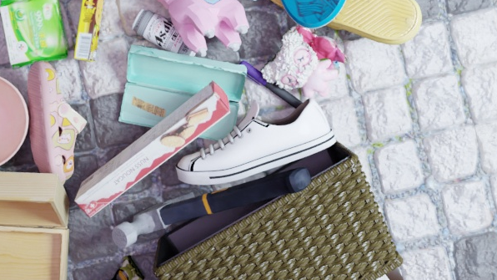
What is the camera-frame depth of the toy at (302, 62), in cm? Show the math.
Edges: (265, 64), (328, 94)
True size across the view: about 10.6 cm
Size in pixels = sqrt((328 - 265)^2 + (94 - 64)^2) = 70 px
Focal length: about 770 px
Depth = focal length * true size / size in pixels = 770 * 10.6 / 70 = 116.6 cm
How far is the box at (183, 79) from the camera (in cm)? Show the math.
Edges: (125, 83), (240, 104)
True size across the view: about 18.4 cm
Size in pixels = sqrt((240 - 125)^2 + (104 - 83)^2) = 117 px
Depth = focal length * true size / size in pixels = 770 * 18.4 / 117 = 121.1 cm
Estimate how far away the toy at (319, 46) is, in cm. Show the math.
Edges: (293, 28), (344, 61)
True size across the view: about 9.5 cm
Size in pixels = sqrt((344 - 293)^2 + (61 - 28)^2) = 61 px
Depth = focal length * true size / size in pixels = 770 * 9.5 / 61 = 119.9 cm
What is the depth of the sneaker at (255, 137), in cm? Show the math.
Edges: (175, 170), (324, 113)
True size across the view: about 24.3 cm
Size in pixels = sqrt((324 - 175)^2 + (170 - 113)^2) = 160 px
Depth = focal length * true size / size in pixels = 770 * 24.3 / 160 = 116.9 cm
